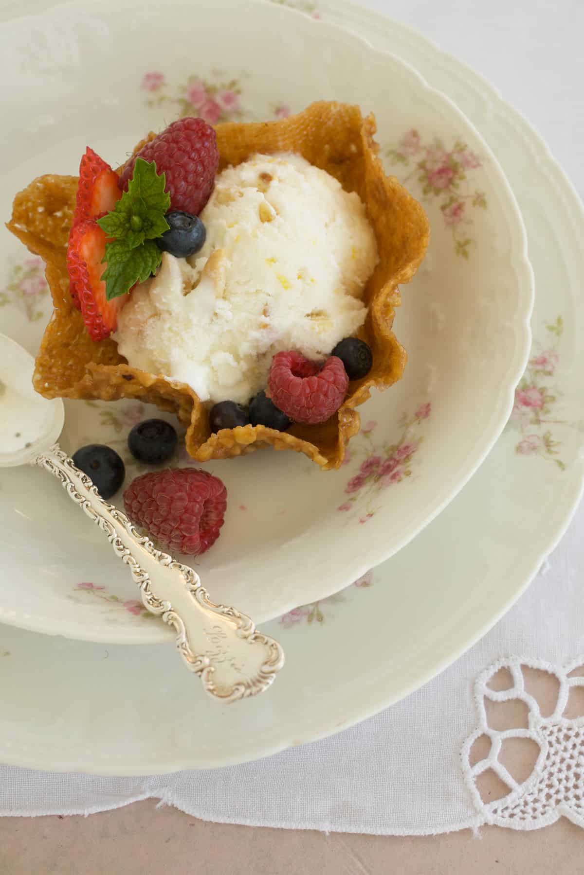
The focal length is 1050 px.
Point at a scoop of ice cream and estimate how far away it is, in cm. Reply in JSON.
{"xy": [256, 282], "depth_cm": 22.9}
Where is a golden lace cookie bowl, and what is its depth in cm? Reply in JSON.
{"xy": [238, 144], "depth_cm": 24.7}
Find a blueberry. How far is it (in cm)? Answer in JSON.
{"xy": [101, 467], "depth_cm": 23.6}
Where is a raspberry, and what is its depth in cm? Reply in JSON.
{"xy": [178, 507], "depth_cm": 21.8}
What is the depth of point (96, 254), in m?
0.224
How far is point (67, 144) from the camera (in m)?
0.273
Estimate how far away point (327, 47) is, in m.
0.255
